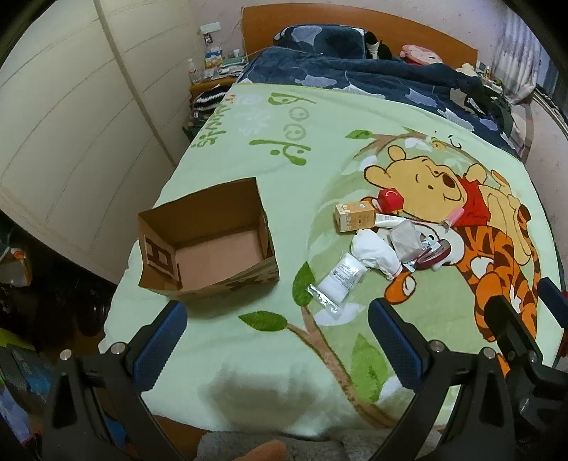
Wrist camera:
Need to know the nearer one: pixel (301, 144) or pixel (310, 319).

pixel (310, 319)

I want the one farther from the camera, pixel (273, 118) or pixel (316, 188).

pixel (273, 118)

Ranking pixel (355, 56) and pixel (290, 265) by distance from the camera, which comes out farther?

pixel (355, 56)

